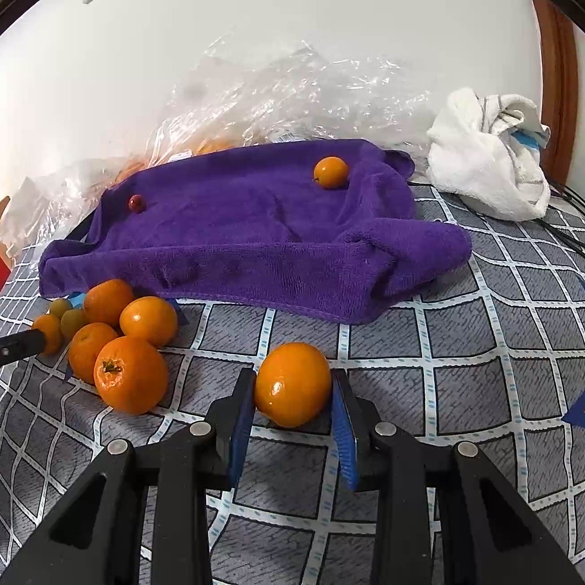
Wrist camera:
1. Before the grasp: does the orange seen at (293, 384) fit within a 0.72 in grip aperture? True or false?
false
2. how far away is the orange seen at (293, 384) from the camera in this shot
10.0 cm
